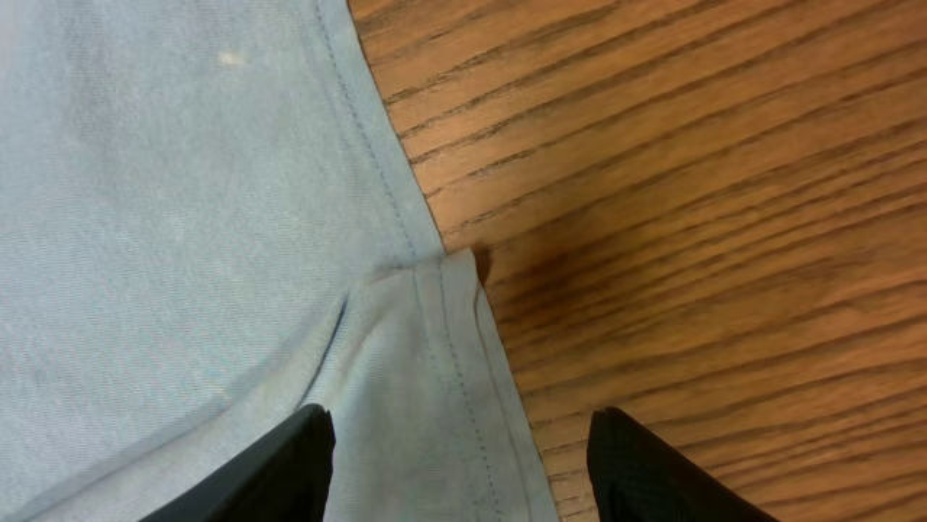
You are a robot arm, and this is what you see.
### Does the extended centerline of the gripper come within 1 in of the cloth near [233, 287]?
nope

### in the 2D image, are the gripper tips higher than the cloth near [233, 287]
nope

